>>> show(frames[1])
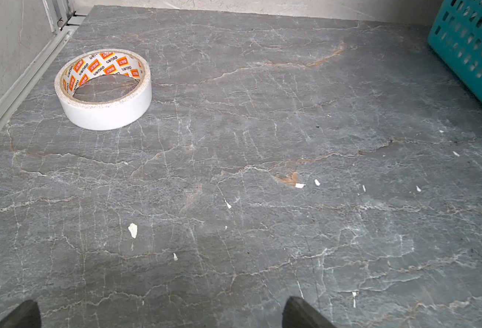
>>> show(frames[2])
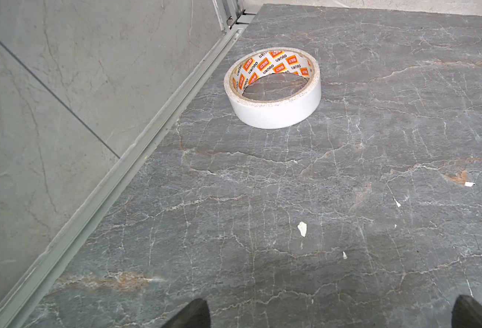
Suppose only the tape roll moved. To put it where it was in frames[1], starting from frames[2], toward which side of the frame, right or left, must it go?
left
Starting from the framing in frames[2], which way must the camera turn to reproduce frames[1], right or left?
right
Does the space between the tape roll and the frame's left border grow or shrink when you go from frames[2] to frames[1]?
shrink
